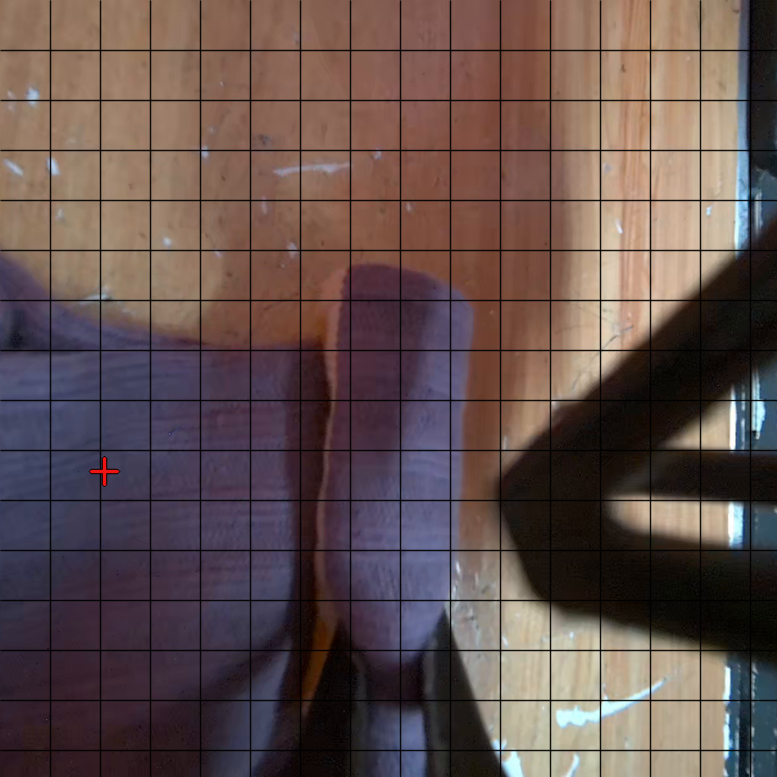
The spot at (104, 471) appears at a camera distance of 3.2 inches.
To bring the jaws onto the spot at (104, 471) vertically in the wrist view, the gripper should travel 1.4 inches up.
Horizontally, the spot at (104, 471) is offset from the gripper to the left.
